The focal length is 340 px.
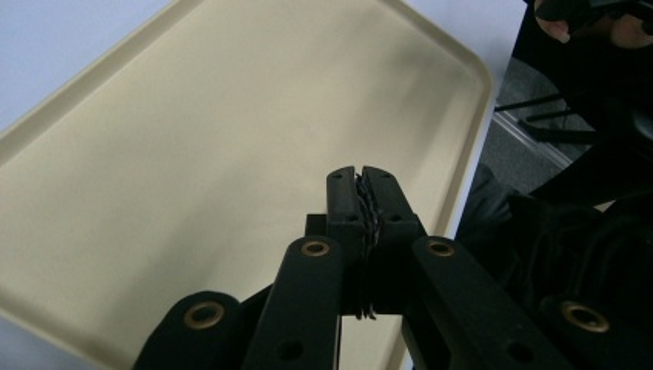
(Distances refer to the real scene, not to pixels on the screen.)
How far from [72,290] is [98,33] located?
173 millimetres

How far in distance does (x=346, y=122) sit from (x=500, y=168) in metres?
1.145

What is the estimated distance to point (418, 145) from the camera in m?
0.291

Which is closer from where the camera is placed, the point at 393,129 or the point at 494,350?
the point at 494,350

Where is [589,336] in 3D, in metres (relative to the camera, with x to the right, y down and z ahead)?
(0.042, 0.024, 0.053)

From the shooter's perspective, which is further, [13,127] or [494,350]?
[13,127]

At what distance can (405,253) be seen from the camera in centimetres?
8.3

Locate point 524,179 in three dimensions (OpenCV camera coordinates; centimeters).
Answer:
(74.6, -2.2, 125.4)

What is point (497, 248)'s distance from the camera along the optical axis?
0.346 metres

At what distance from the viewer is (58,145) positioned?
19.6cm

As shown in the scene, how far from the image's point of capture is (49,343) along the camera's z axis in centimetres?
16.1

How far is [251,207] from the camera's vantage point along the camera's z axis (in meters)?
0.223

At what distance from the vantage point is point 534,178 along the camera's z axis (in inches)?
50.42

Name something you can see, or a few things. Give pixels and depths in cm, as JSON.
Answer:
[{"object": "tray", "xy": [191, 155], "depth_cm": 22.1}]

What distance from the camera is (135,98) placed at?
222 mm

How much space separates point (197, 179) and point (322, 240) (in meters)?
0.163

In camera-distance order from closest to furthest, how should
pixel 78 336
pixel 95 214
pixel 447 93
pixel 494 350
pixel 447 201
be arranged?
pixel 494 350 < pixel 78 336 < pixel 95 214 < pixel 447 201 < pixel 447 93

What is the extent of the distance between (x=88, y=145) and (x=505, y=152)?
135.9cm
